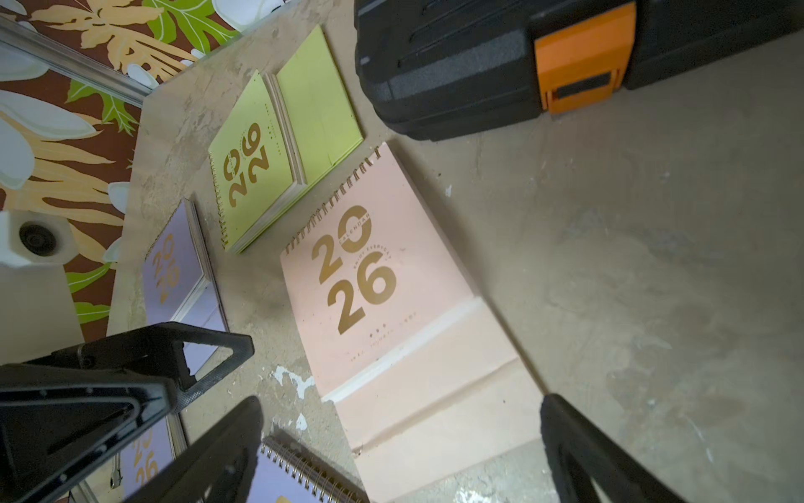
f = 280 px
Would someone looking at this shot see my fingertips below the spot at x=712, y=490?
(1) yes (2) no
(2) no

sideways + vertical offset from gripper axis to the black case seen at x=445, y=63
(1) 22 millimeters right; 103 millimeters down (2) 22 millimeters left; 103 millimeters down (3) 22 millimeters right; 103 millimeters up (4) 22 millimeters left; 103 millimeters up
(3) 22 millimeters right; 103 millimeters up

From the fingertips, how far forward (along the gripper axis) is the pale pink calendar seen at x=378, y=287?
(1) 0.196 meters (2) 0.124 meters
(2) 0.124 meters

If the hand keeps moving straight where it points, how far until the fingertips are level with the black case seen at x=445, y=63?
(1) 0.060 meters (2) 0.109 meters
(2) 0.109 meters

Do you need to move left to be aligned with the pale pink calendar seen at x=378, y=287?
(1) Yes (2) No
(1) Yes

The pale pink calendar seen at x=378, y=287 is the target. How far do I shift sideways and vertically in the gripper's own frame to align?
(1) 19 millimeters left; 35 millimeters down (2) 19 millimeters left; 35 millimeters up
(1) 19 millimeters left; 35 millimeters down

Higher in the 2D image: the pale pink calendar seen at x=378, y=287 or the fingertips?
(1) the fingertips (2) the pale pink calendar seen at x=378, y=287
(2) the pale pink calendar seen at x=378, y=287

